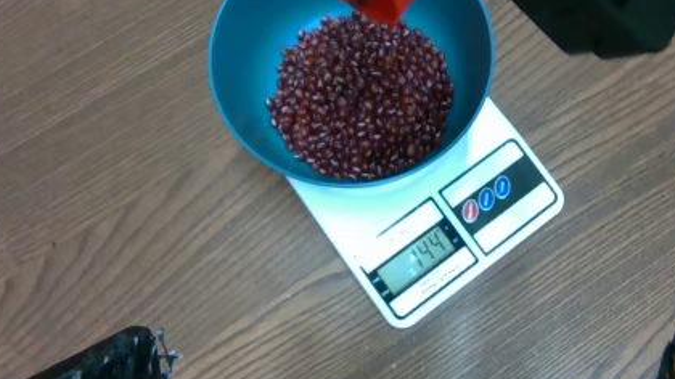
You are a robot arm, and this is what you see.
Q: If I wanted my jaws lined up with the blue bowl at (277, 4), how far would I slide sideways? In centimetres, please.
A: 9 to the left
Q: Moving forward 20 cm along where it's aimed, does the hand stay short of the white scale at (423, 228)?
A: yep
Q: in gripper frame, up/down to the blue bowl? In centimetres, please.
A: 2 up
Q: How far past the fingertips, in the pointing direction, is the blue bowl? In centimetres, please. Just the number.
A: 29
